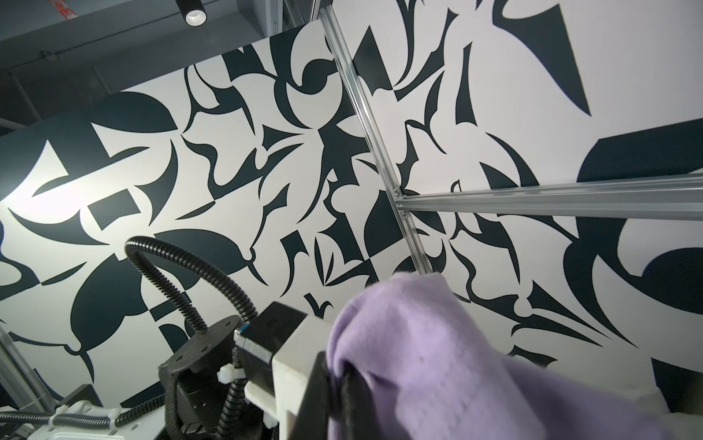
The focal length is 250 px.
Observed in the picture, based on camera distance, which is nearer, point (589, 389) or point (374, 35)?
point (589, 389)

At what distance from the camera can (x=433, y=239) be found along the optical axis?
2.243ft

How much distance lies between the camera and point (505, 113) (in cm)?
35.2

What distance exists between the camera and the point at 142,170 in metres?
0.604

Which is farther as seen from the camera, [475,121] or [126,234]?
[126,234]

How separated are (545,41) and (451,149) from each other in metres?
0.209

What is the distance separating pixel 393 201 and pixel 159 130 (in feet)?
2.113

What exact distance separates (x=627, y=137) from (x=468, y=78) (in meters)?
0.204

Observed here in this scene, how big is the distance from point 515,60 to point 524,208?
0.604ft

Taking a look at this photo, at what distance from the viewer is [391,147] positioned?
0.682 metres

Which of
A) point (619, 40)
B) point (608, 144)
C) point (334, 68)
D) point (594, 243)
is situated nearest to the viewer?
point (619, 40)

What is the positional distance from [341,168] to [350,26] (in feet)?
1.074

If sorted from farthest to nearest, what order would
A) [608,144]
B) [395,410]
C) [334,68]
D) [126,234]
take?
[334,68] > [126,234] > [608,144] > [395,410]

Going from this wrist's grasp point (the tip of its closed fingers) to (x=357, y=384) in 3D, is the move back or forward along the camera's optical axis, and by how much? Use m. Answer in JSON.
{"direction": "back", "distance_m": 0.020}

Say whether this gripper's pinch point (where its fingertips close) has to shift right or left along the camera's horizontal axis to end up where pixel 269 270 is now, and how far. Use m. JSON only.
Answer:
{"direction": "left", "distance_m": 0.190}

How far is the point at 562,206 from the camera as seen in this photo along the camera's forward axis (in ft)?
1.004

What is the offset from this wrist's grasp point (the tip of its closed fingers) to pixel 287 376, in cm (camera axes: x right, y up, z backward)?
(-2.0, -1.3, -1.3)

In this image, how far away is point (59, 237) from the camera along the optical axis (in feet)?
1.890

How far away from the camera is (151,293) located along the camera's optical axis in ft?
2.060

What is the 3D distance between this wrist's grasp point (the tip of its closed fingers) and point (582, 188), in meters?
0.357

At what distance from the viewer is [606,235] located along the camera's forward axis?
308 mm

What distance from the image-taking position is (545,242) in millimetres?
389

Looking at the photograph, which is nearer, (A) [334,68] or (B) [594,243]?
(B) [594,243]

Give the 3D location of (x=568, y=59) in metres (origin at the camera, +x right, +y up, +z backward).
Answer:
(0.250, 0.164, -0.265)

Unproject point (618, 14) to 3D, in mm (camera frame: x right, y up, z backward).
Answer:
(253, 174, -222)

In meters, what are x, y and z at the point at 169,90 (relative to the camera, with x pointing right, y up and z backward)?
(-0.413, 0.304, -0.606)
